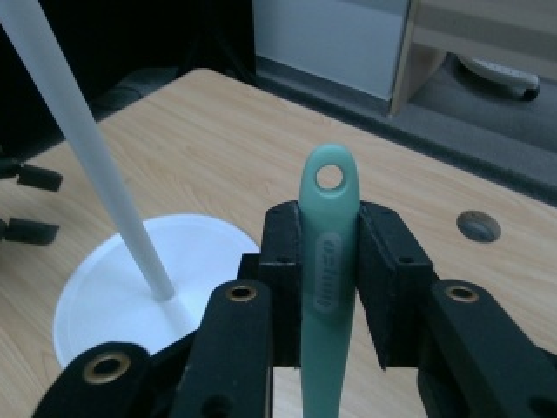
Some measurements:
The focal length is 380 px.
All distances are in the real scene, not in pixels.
If I drew a straight line from the spot at [389, 183] to the spot at [444, 140], how long would it be? Answer in a sentence.
=> That's roughly 114.4 centimetres.
In the actual world, the spot at [371, 98] is how far from the spot at [35, 209]? Tell me briefly.
=> roughly 139.8 centimetres
depth from camera for the spot at [432, 180]
Answer in a sentence.
=> I'd say 48.2 centimetres.
Depth to the spot at [35, 209], please. Tell me briefly.
=> About 47.2 centimetres from the camera.
Let me know the depth of the spot at [444, 140]. Tell me briefly.
=> 147.0 centimetres, roughly.
is the spot at [514, 20] nearer to camera compared to the spot at [389, 183]
True or false?
=> False
depth of the spot at [371, 98]
Tell me briefly.
=> 159.0 centimetres from the camera.
